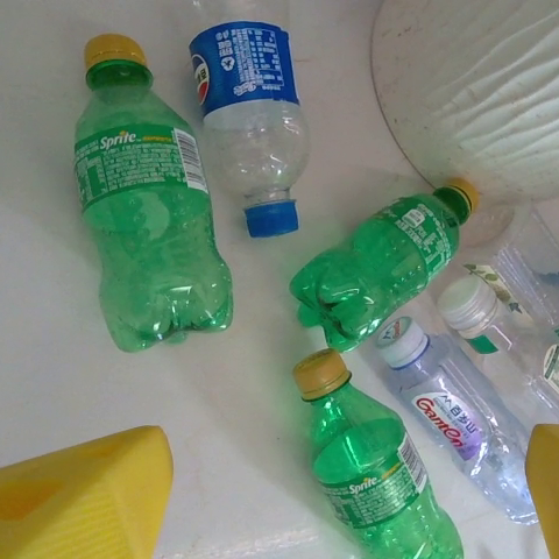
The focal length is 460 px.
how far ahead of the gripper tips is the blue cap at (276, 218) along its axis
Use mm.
The blue cap at (276, 218) lies ahead of the gripper tips, along the gripper axis, by 184 mm.
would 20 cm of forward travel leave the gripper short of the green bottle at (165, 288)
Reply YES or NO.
NO.
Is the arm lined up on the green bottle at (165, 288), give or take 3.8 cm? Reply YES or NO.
NO.
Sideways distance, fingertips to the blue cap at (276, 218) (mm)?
The TCP must translate sideways to align with the blue cap at (276, 218), by 40 mm to the left.
